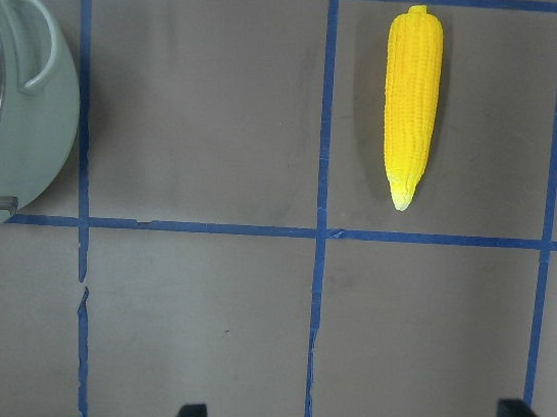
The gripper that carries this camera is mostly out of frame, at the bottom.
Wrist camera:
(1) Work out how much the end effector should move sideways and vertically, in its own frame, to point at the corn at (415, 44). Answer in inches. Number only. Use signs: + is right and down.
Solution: 3.0, -8.2
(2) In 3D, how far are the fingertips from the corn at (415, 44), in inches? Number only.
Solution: 14.5
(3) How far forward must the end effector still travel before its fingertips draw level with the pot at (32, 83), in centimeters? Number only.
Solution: 20.4
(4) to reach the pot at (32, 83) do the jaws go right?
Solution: no
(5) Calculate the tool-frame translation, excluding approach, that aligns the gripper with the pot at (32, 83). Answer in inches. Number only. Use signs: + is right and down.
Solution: -8.8, -6.1
